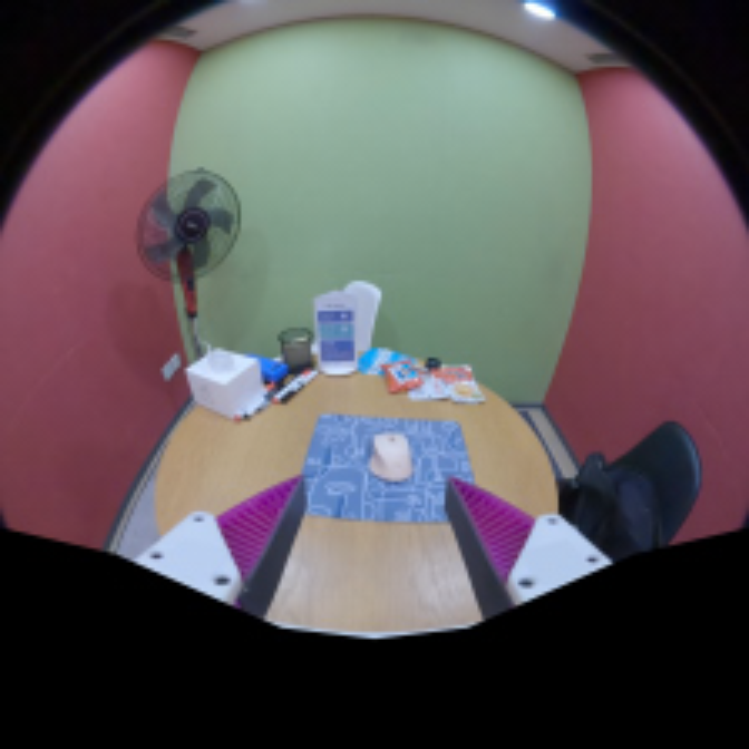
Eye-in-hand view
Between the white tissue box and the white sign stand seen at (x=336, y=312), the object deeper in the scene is the white sign stand.
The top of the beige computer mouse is 0.04m above the work surface.
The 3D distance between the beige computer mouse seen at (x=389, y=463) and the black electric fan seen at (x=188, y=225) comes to 1.01m.
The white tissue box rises 0.12m from the work surface.
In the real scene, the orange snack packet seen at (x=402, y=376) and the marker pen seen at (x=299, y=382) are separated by 0.25m, point to point.
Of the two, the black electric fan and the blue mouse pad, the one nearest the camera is the blue mouse pad.
